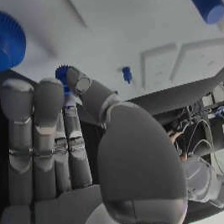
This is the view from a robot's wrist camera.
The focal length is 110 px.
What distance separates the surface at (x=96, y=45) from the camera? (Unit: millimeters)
124
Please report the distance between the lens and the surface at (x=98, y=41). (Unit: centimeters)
11.9
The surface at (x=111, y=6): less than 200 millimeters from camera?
yep
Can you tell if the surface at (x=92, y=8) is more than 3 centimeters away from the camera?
yep
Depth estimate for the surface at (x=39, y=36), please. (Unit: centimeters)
8.8
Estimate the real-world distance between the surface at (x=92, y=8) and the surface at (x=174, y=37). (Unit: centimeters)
10.7
